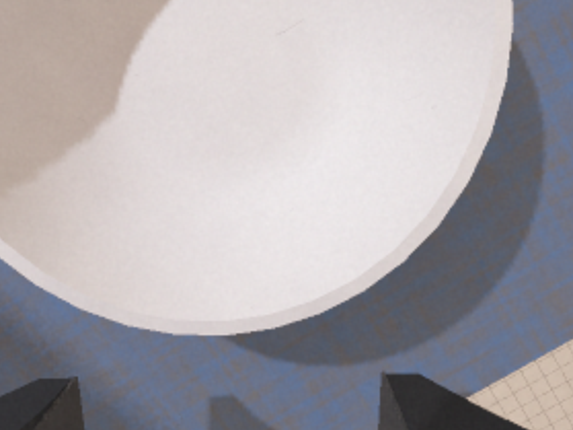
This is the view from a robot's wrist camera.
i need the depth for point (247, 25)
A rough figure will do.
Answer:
The depth is 10 centimeters.
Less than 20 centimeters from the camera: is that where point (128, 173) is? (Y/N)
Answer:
Y
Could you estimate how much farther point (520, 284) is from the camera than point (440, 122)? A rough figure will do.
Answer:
Point (520, 284) sits 3 centimeters further back.
